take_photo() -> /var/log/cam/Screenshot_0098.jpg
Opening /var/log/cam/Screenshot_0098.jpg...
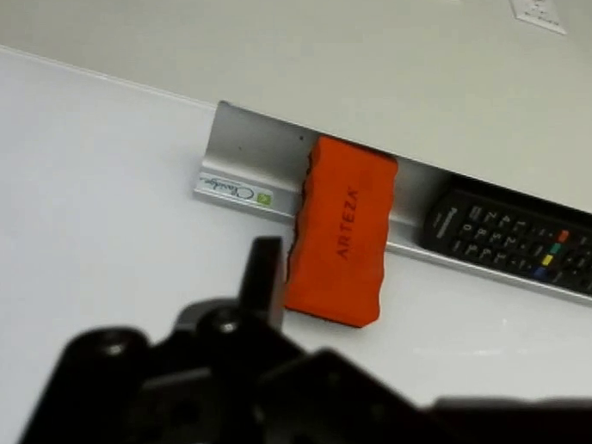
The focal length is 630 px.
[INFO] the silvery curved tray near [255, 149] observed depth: 41.6 cm
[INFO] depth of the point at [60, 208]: 39.1 cm
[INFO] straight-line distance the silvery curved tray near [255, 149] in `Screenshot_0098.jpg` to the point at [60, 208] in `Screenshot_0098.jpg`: 12.4 cm
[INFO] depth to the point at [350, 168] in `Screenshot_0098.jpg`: 39.4 cm
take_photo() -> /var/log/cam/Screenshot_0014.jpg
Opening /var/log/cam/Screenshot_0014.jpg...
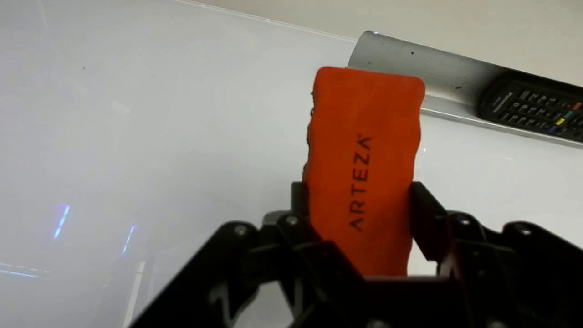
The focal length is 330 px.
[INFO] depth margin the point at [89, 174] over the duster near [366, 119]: 10.1 cm
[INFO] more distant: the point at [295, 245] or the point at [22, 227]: The point at [22, 227]
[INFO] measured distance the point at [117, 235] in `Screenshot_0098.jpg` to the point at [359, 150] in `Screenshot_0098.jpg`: 15.8 cm
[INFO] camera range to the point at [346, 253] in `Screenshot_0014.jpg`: 15.3 cm
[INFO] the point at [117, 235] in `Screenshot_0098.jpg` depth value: 38.9 cm
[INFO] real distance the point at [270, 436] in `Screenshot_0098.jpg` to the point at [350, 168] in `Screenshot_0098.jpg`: 30.5 cm
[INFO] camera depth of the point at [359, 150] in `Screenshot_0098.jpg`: 40.2 cm
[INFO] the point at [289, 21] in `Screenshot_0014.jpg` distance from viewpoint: 40.1 cm
